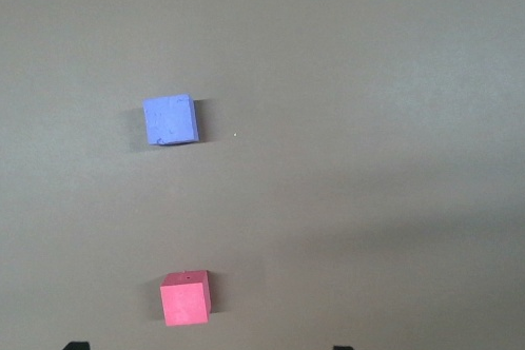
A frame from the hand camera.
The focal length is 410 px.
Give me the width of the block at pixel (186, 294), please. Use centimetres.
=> 6.5
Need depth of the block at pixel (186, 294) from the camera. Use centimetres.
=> 56.6
